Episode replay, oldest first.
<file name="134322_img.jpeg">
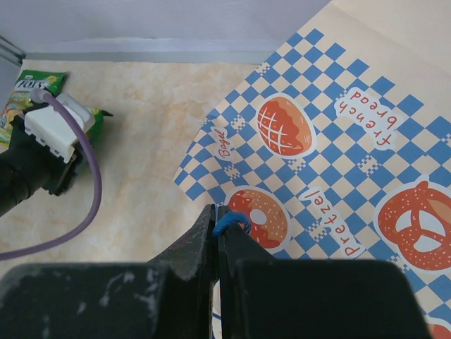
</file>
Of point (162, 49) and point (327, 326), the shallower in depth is point (327, 326).
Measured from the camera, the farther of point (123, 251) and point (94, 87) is point (94, 87).
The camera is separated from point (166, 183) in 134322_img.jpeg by 42.0 cm.
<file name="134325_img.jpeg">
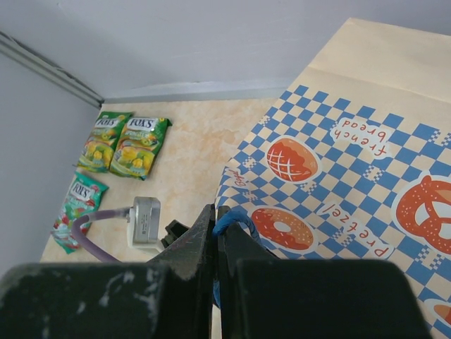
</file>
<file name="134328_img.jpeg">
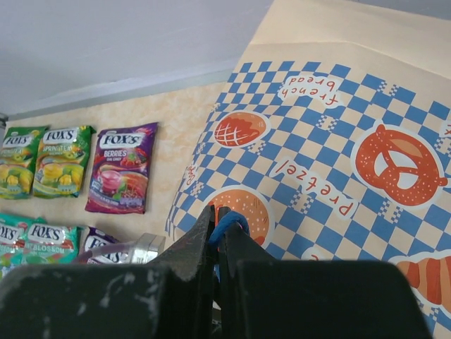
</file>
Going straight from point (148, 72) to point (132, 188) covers 22.8 cm.
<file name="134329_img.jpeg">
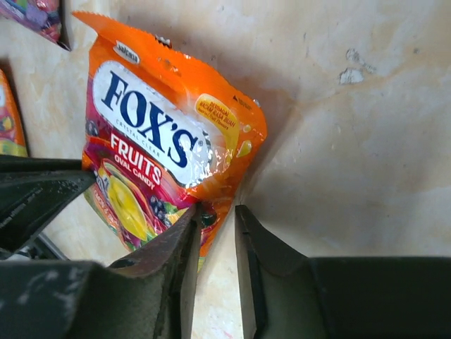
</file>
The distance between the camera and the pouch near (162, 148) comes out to 13.8 cm.
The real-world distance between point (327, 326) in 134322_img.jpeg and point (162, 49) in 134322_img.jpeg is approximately 52.1 cm.
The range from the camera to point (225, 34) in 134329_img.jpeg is 13.0 cm.
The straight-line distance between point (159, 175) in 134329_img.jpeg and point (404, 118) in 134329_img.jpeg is 11.1 cm.
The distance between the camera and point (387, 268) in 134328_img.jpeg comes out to 3.4 cm.
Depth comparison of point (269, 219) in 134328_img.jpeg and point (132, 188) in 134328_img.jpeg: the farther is point (132, 188) in 134328_img.jpeg.
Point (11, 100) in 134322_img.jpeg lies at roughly 54.2 cm from the camera.
